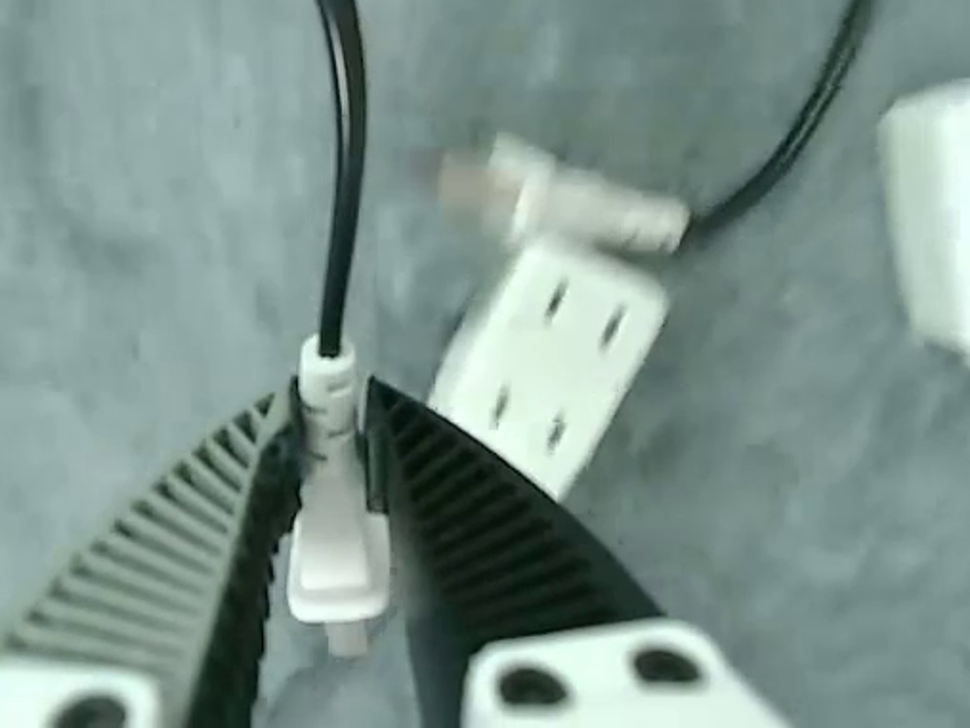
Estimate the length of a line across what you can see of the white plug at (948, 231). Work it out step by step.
True size ≈ 5.2 cm
Edges: (948, 86), (948, 346)
Apparent size = 346 − 86 = 260 px
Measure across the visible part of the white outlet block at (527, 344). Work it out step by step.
True size ≈ 3.3 cm
Edges: (469, 311), (622, 398)
Apparent size = √((622 − 469)² + (398 − 311)²) = 176 px
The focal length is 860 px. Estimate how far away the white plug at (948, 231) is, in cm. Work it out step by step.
Distance = focal length × true size ÷ apparent size = 860 × 5.2 ÷ 260 = 17.2 cm
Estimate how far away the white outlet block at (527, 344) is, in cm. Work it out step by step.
Distance = focal length × true size ÷ apparent size = 860 × 3.3 ÷ 176 = 16.1 cm
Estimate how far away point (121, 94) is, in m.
0.164
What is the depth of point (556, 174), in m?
0.172
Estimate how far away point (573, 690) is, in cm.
7.1
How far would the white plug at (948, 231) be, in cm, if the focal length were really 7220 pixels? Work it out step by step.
Distance = focal length × true size ÷ apparent size = 7220 × 5.2 ÷ 260 = 144.4 cm
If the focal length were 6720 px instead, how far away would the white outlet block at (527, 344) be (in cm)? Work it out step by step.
Distance = focal length × true size ÷ apparent size = 6720 × 3.3 ÷ 176 = 126.0 cm
